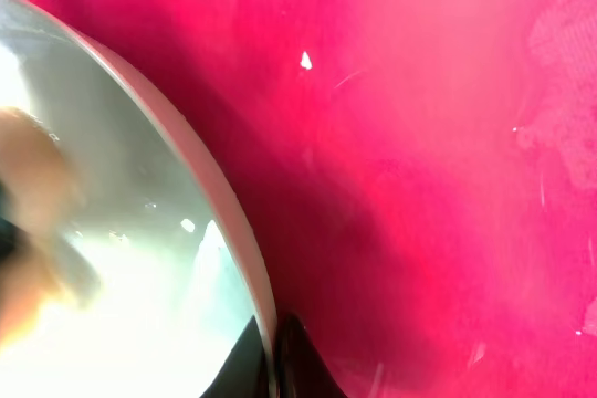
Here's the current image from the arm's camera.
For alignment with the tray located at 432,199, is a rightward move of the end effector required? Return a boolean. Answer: true
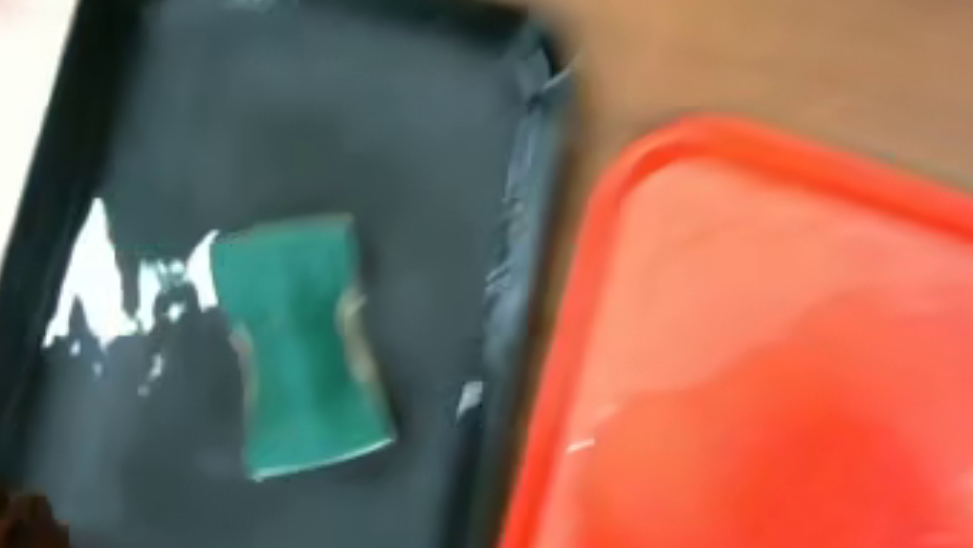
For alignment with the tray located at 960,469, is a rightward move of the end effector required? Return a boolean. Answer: true
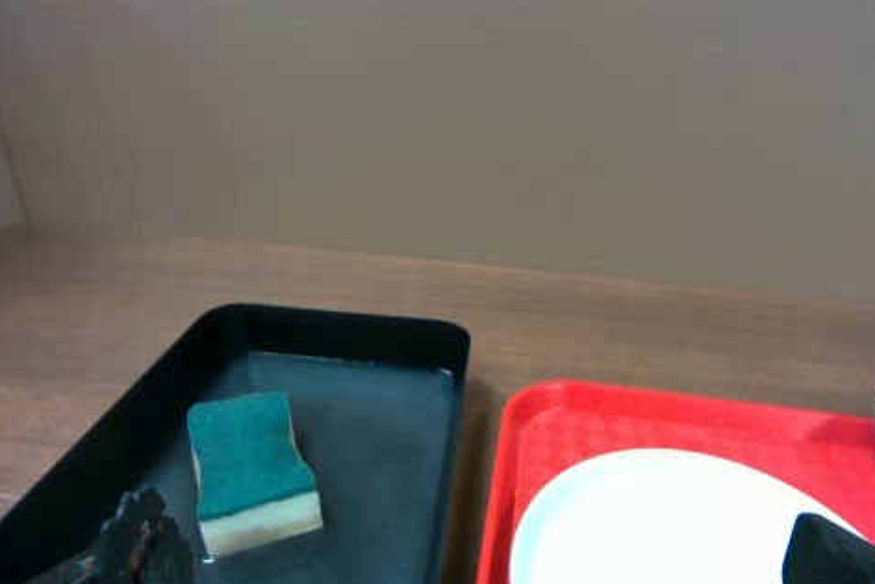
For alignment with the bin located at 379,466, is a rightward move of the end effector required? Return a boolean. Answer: false
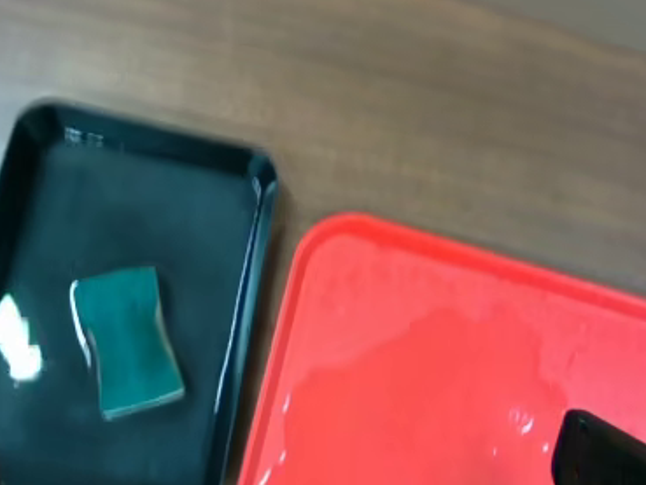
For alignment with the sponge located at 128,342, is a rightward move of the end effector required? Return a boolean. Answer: false
